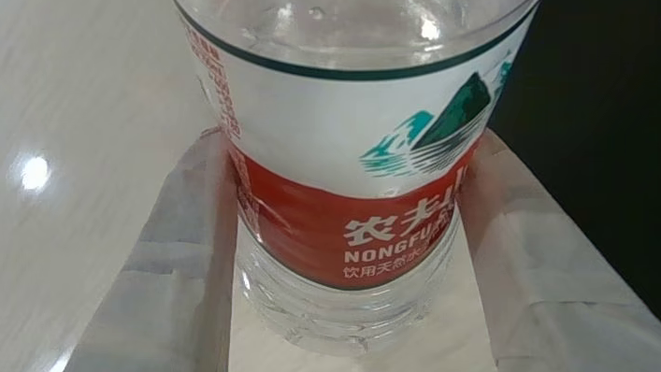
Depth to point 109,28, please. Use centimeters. 33.7 centimeters
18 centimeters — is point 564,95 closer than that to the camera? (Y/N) N
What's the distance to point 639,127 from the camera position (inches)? 10.4 inches
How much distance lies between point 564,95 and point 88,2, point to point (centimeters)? 26.7 centimeters
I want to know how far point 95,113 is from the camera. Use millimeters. 310 millimeters
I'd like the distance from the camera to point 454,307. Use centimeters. 24.0 centimeters
